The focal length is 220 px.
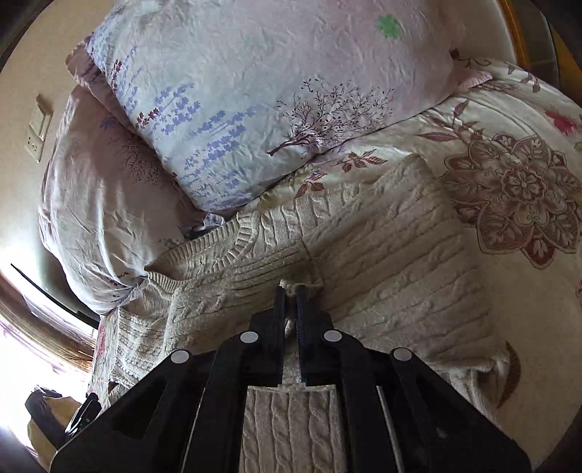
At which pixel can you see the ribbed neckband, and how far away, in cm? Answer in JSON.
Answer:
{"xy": [202, 247], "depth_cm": 28.3}

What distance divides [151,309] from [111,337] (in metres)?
0.25

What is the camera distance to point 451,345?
7.1 centimetres

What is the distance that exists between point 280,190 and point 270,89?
0.12m

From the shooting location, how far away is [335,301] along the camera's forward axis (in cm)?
12.9

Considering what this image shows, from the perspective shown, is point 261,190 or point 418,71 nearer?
point 418,71

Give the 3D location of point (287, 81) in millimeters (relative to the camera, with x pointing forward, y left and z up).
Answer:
(157, 3, 130)

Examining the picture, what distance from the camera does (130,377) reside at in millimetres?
208

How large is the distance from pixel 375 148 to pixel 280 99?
0.333 feet

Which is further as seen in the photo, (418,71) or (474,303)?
(418,71)

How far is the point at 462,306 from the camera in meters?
0.08

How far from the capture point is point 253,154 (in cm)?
22.1

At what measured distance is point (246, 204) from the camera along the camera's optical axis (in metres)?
0.28

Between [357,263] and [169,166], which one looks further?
[169,166]

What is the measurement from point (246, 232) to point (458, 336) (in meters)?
0.22

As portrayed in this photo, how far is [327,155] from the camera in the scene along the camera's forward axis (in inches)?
9.71

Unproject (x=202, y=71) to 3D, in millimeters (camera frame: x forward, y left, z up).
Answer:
(149, 79, 147)

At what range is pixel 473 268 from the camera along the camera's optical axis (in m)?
0.08
